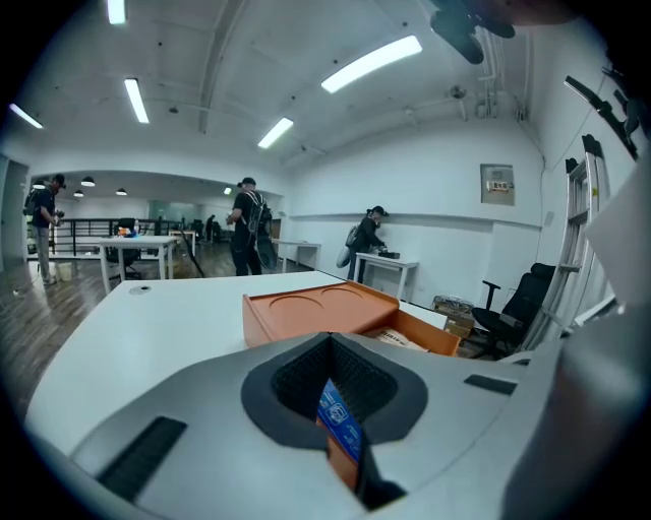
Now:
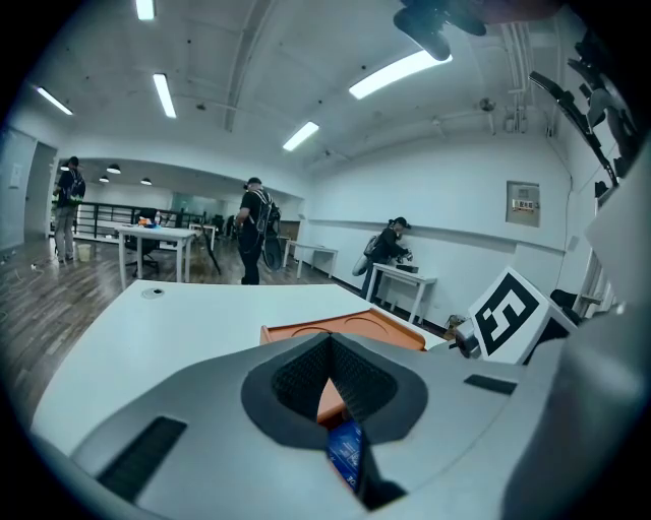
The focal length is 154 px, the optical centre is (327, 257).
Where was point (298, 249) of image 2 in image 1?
[281, 246]
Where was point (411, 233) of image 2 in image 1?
[389, 220]
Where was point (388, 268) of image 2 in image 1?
[370, 256]
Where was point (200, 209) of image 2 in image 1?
[178, 216]
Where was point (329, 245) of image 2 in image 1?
[311, 240]
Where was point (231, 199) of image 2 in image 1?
[209, 202]
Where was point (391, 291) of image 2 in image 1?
[375, 279]
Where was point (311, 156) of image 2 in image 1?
[288, 153]
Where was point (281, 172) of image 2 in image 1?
[258, 170]
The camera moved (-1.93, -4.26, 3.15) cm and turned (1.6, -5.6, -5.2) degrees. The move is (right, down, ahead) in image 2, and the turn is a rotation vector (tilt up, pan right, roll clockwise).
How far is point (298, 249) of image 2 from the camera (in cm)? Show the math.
In image 1: (281, 246)
Lens distortion: small
Corrected for the turn = (281, 246) rotated by (-1.6, 5.6, 5.2) degrees = (298, 247)
Shift in y = 247 - 249 = -2 px, too small to triangulate
Depth ~ 465.9 cm
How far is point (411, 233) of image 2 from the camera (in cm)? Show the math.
In image 1: (389, 220)
Lens distortion: too large to triangulate
Depth ~ 230.0 cm
